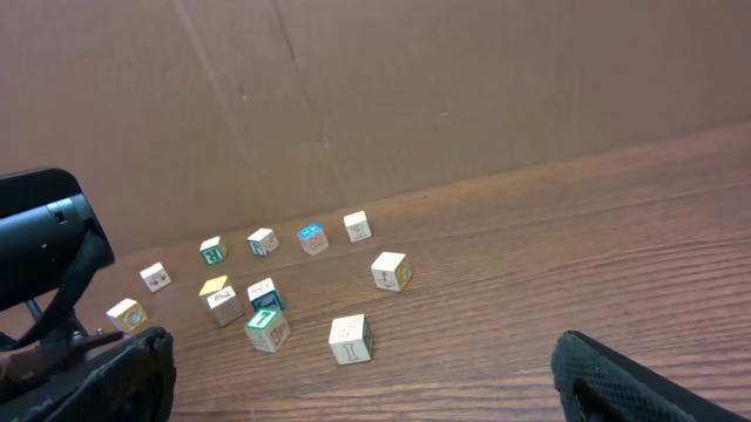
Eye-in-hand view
Which way must you shift to be aligned with the white block @ x=350, y=338: left or right? Tell me briefly. For the white block @ x=350, y=338, it's left.
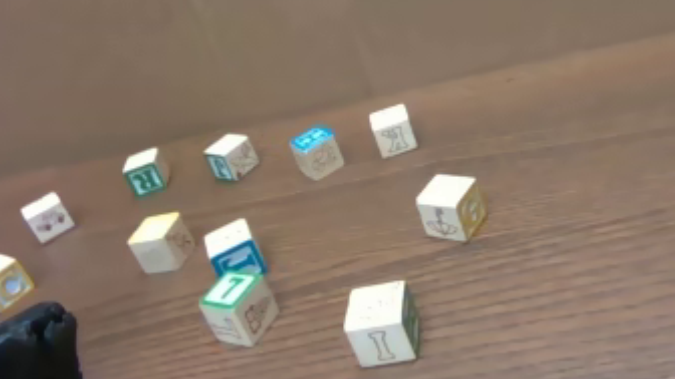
Which way must you shift to be aligned with the white cube @ x=380, y=321: left or right? Tell me briefly. For the white cube @ x=380, y=321, it's left.
